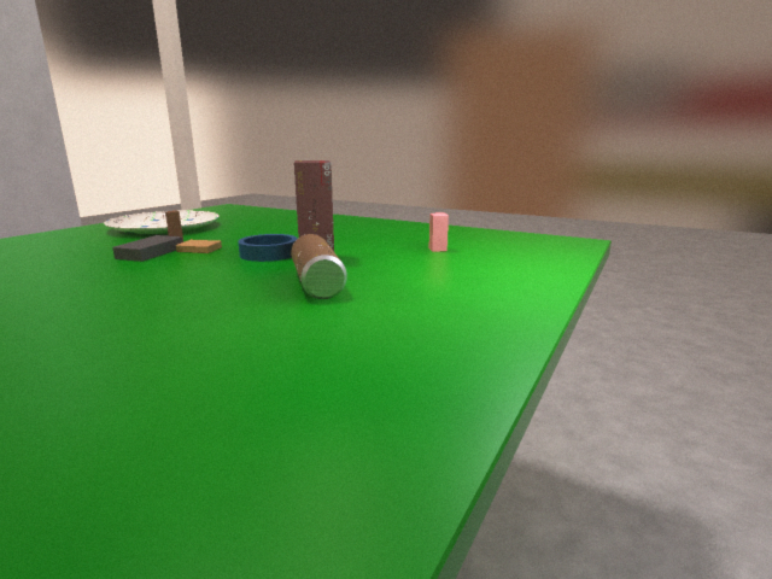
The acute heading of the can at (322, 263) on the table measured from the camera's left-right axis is 74 degrees.
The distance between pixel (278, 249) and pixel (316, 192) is 11.0 cm.
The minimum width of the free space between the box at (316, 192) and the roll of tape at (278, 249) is 0.7 cm.
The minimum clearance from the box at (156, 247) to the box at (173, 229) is 1.1 cm.
